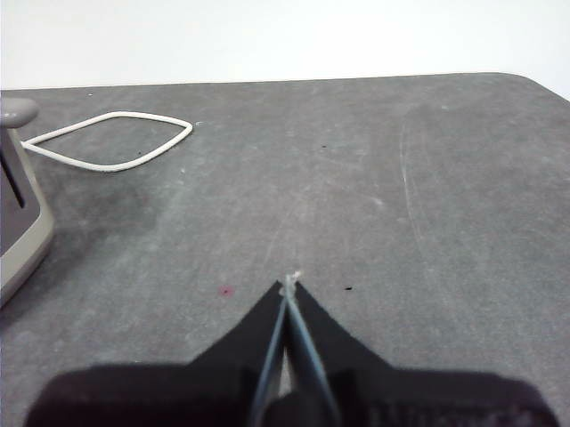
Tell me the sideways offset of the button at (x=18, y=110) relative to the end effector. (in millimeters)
Roughly 164 mm to the left for the button at (x=18, y=110).
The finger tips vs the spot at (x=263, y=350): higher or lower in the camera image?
The finger tips are higher in the camera image.
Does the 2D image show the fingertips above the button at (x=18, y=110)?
No.
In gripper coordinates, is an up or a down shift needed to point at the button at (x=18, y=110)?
For pointing at the button at (x=18, y=110), the required vertical shift in the end effector's frame is up.
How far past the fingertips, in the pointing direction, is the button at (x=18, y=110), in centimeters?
About 13.2 cm along the axis.
